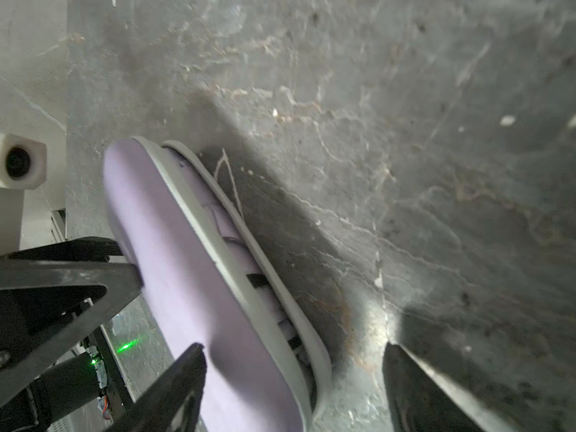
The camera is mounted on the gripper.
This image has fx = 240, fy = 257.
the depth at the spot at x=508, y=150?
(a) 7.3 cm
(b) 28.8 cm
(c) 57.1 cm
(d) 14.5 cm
(a) 7.3 cm
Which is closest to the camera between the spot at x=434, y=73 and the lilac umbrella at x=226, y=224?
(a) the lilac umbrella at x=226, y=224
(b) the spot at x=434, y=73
(b) the spot at x=434, y=73
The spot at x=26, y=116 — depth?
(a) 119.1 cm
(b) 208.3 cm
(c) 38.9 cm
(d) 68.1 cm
(c) 38.9 cm
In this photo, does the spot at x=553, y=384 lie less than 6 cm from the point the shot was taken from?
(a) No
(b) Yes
(a) No
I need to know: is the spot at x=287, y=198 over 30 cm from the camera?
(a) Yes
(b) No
(b) No
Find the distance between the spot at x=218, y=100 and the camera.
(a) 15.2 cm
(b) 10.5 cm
(a) 15.2 cm
